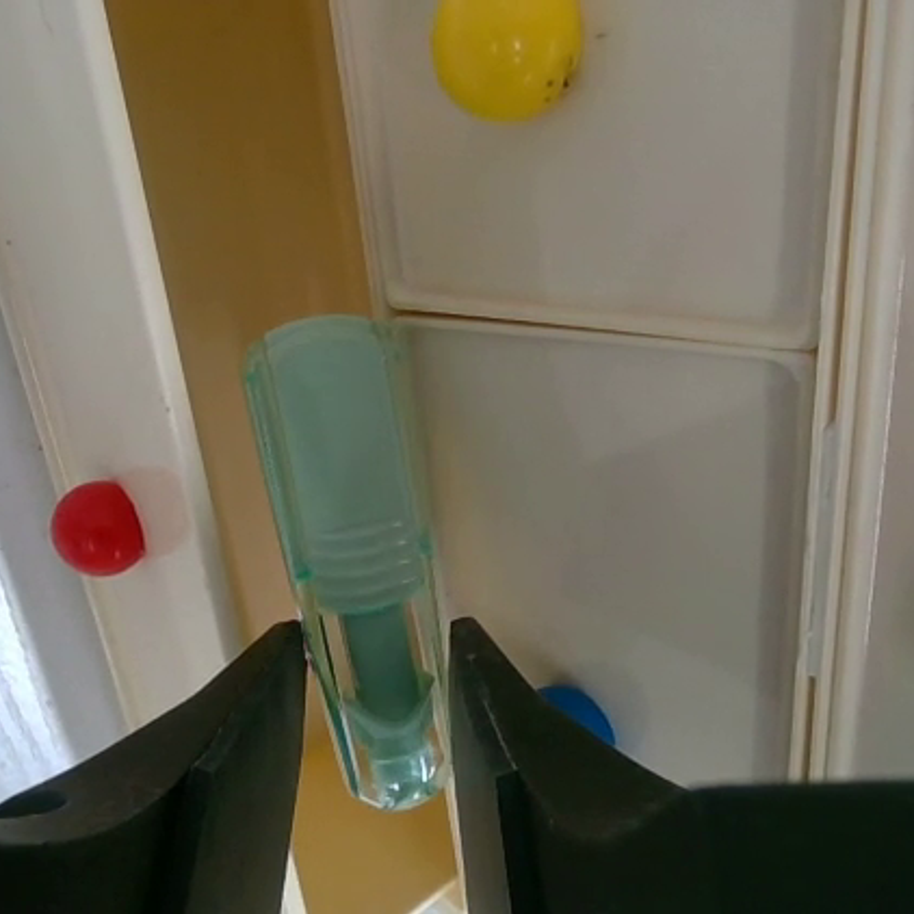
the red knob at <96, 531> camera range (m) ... 0.17
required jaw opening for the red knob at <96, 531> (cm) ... 2
